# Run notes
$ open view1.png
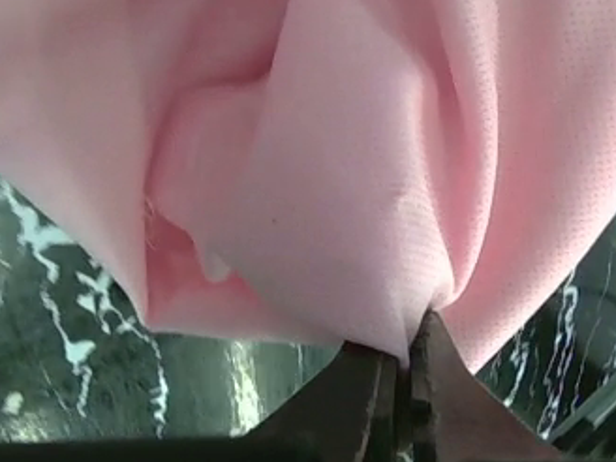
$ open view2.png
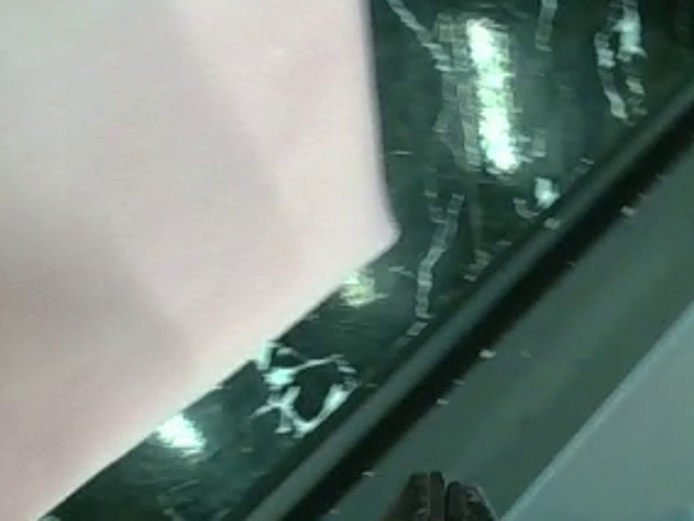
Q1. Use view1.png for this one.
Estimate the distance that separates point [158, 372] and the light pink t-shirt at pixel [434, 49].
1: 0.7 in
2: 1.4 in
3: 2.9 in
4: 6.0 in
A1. 4: 6.0 in

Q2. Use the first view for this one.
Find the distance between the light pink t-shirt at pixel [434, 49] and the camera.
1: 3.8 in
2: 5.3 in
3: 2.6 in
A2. 2: 5.3 in

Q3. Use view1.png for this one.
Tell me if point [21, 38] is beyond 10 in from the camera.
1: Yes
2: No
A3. 2: No

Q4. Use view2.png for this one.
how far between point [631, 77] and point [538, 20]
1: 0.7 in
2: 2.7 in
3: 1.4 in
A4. 2: 2.7 in

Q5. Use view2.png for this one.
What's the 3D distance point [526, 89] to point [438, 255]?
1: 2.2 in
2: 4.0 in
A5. 1: 2.2 in

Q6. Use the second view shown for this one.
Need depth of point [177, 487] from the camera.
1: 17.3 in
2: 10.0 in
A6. 2: 10.0 in

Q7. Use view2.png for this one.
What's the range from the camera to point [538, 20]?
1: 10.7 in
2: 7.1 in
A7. 1: 10.7 in

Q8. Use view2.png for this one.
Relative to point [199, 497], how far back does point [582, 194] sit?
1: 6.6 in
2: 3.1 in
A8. 2: 3.1 in

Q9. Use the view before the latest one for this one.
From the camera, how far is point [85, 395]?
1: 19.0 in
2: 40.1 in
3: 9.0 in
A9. 3: 9.0 in

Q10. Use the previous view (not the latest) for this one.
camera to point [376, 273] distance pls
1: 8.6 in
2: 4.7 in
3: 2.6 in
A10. 2: 4.7 in

